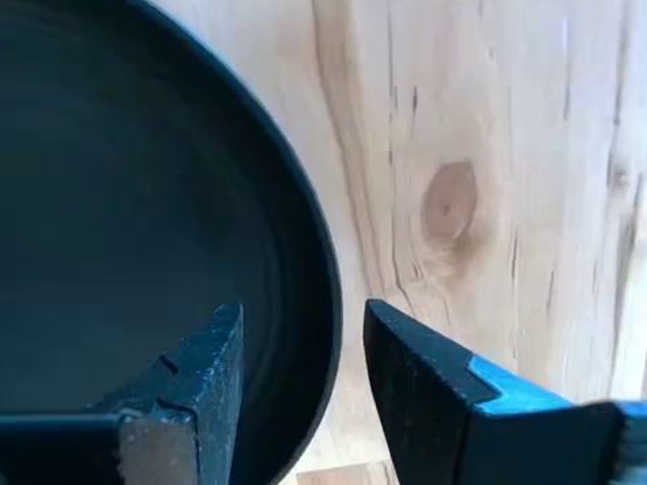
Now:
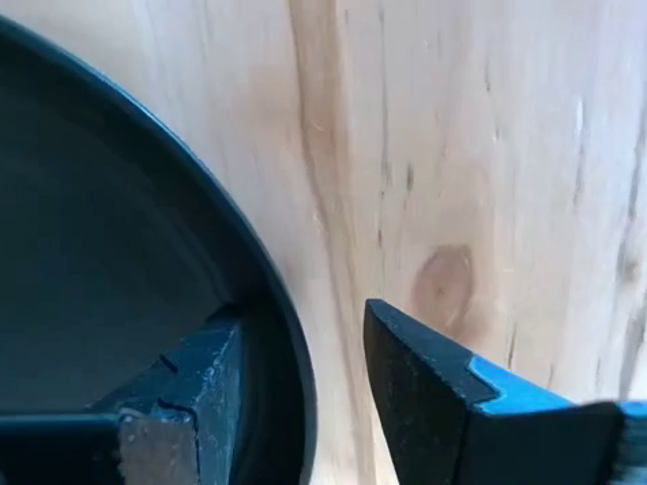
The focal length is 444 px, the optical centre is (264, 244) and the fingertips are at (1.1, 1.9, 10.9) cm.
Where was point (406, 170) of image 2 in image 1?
[412, 95]
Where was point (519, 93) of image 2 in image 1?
[509, 15]
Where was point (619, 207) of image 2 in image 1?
[605, 119]
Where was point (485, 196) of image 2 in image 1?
[483, 115]
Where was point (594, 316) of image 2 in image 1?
[588, 224]
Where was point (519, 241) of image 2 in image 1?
[516, 156]
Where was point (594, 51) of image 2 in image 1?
out of view
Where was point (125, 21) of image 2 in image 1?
out of view
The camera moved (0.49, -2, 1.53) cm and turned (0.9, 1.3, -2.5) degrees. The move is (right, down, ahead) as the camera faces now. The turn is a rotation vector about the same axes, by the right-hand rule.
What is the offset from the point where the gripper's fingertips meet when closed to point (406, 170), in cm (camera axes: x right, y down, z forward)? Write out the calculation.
Match in image 1: (412, 95)
Lens distortion: small
Without the rotation = (412, 95) rotated by (-0.9, -1.3, 2.5) degrees = (406, 110)
Disparity in y = 110 − 170 = -60 px
Pixels from centre = 110 − 244 = -134 px
Depth = (focal length × move down − pixels from centre × move ahead) / disparity = (444 × (-2) − (-134) × 1.53) / (-60) = (-888 − (-205.02)) / (-60) = -682.98 / (-60) = 11.4 cm
Right of the camera = (x − centre x) × depth / focal length = (406 − 264) × 11.4 / 444 = 3.6 cm
Down from the camera = (y − centre y) × depth / focal length = (170 − 244) × 11.4 / 444 = -1.9 cm
Offset = (right, down, depth) − fingertips = (3.6, -1.9, 11.4) − (1.1, 1.9, 10.9) = (2.5, -3.8, 0.5) cm
If I closed now, would that point be between the fingertips? no
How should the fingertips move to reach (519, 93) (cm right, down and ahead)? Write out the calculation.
Match in image 1: (509, 15)
Lens distortion: small
Without the rotation = (509, 15) rotated by (-0.9, -1.3, 2.5) degrees = (504, 37)
Disparity in y = 37 − 93 = -56 px
Pixels from centre = 37 − 244 = -207 px
Depth = (focal length × move down − pixels from centre × move ahead) / disparity = (444 × (-2) − (-207) × 1.53) / (-56) = (-888 − (-316.71)) / (-56) = -571.29 / (-56) = 10.2 cm
Right of the camera = (x − centre x) × depth / focal length = (519 − 264) × 10.2 / 444 = 5.9 cm
Down from the camera = (y − centre y) × depth / focal length = (93 − 244) × 10.2 / 444 = -3.5 cm
Offset = (right, down, depth) − fingertips = (5.9, -3.5, 10.2) − (1.1, 1.9, 10.9) = (4.8, -5.4, -0.7) cm
If I closed now, would that point be between the fingertips? no
